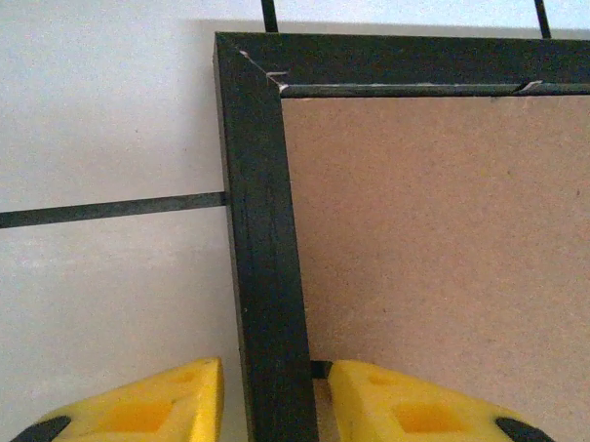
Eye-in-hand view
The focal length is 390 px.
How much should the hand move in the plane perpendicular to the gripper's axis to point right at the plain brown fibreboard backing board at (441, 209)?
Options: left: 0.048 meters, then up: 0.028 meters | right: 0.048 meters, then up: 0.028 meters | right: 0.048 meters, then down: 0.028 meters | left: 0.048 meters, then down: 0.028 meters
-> right: 0.048 meters, then up: 0.028 meters
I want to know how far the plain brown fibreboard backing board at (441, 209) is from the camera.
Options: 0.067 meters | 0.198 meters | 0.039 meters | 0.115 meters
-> 0.115 meters
